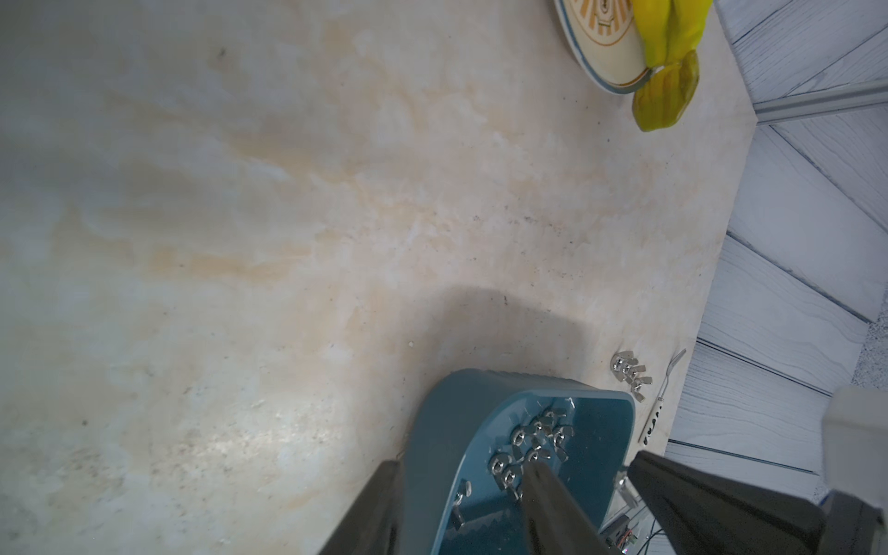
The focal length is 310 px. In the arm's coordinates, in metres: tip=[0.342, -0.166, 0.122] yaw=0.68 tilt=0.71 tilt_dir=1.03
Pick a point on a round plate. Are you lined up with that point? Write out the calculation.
Round plate: pixel (596, 21)
Where the gripper would land, going straight down: (332, 347)
Gap right in the picture ≈ 0.215 m
Gap up in the picture ≈ 0.203 m
Picture right, in the arm's axes = (cos(yaw), sin(yaw)) = (cos(0.68), sin(0.68)) = (0.778, 0.629)
Picture up, in the arm's axes = (-sin(yaw), cos(yaw)) = (-0.629, 0.778)
Move = gap right × picture right + gap up × picture up = 0.215 × (0.778, 0.629) + 0.203 × (-0.629, 0.778) = (0.040, 0.293) m
New position = tip + move = (0.342, -0.166) + (0.040, 0.293) = (0.382, 0.127) m
Distance to move = √(0.040² + 0.293²) = 0.296 m
Lined up (within 0.02 m)? 0.296 ≥ 0.02, so no
